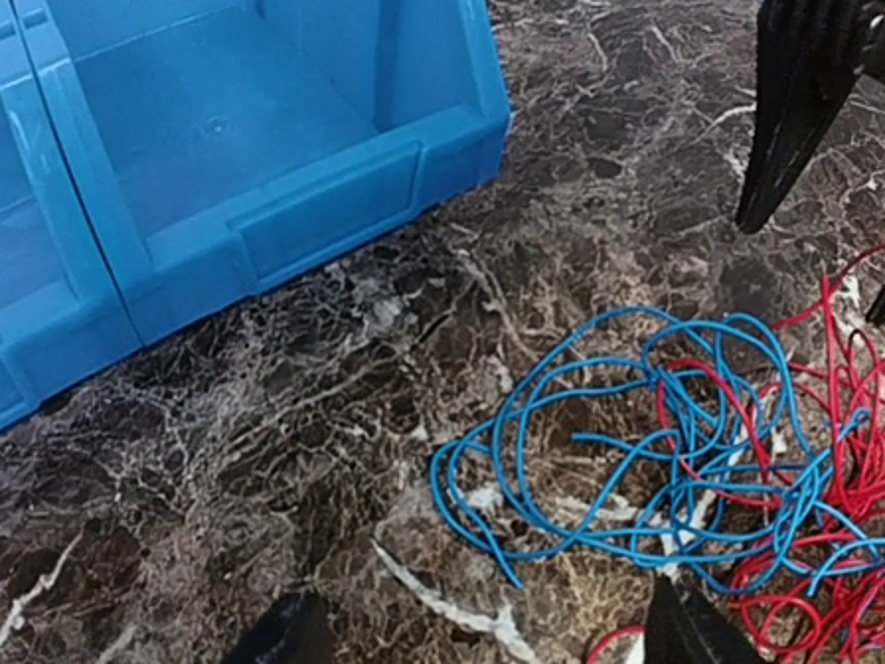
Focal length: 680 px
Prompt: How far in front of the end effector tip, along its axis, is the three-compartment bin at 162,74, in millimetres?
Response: Still 277 millimetres.

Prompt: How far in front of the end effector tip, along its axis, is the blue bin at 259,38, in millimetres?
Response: Still 312 millimetres.

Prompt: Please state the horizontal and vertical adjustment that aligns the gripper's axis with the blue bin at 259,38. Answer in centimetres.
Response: It's 12.4 centimetres left and 5.9 centimetres up in the gripper's frame.

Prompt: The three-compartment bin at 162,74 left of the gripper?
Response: yes

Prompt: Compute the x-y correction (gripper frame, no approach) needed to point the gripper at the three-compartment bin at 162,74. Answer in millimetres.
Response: Go 170 millimetres left and 47 millimetres up.

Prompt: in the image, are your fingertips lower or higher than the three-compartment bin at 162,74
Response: The fingertips are lower in the image.

